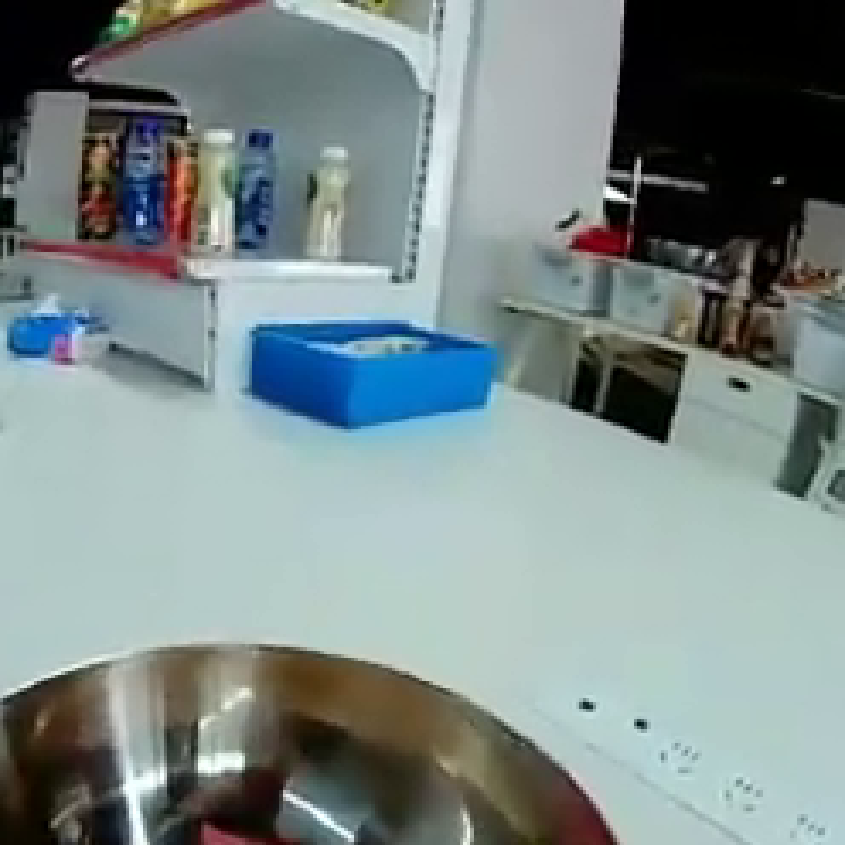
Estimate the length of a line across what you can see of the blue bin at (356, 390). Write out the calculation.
Real size ≈ 31.5 cm
Opposite edges: (250, 374), (492, 374)
Apparent size = 492 - 250 = 242 px
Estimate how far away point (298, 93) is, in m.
1.032
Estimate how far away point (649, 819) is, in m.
0.295
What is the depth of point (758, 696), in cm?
38.9
